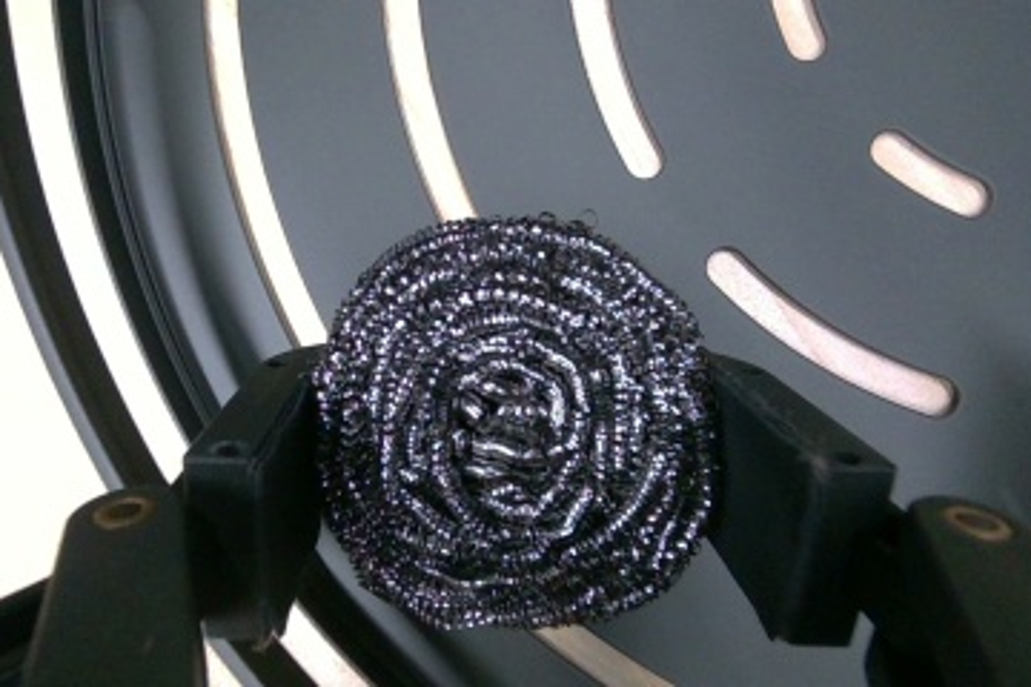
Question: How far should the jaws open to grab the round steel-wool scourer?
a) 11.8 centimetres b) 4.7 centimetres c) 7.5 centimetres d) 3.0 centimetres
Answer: b

